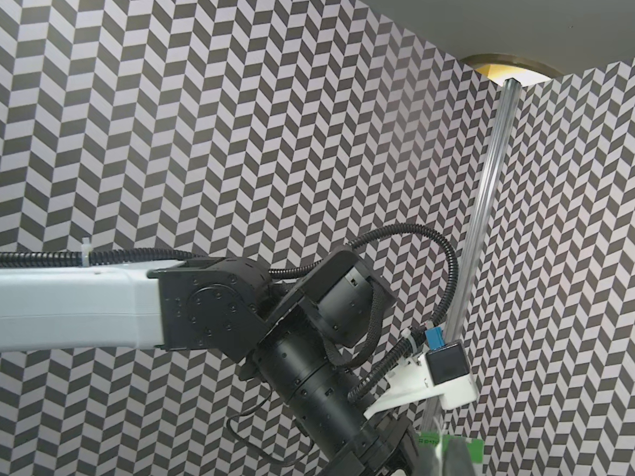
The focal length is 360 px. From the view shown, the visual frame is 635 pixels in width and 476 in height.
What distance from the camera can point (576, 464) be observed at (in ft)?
1.499

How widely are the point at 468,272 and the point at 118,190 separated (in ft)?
2.155

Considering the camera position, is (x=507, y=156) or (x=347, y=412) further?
(x=507, y=156)

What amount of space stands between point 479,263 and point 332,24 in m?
0.529

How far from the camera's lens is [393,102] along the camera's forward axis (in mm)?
736

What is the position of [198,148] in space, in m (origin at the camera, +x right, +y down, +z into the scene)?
(-0.181, -0.135, 0.670)

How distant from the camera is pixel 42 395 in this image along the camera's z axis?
66.5cm

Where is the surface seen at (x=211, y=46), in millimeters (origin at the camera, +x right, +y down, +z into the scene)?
(-156, -283, 651)

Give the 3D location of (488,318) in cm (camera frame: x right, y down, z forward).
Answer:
(35.7, 15.8, 68.5)

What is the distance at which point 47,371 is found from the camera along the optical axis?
662 mm

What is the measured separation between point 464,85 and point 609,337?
0.573 metres

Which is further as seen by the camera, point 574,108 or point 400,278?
point 400,278

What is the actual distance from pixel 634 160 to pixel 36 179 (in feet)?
2.904

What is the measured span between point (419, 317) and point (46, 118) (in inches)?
28.35

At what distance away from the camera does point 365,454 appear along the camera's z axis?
0.264 meters

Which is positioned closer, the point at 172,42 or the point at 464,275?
the point at 172,42

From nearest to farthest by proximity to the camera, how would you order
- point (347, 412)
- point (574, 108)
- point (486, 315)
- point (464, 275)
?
point (347, 412) < point (574, 108) < point (486, 315) < point (464, 275)

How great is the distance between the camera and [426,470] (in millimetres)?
77

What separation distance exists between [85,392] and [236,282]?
20.50 inches

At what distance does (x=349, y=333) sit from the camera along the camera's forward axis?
0.300 metres

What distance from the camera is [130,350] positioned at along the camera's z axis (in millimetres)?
684

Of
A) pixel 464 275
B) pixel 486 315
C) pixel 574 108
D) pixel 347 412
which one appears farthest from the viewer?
pixel 464 275

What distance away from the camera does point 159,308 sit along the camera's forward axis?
29.9 cm
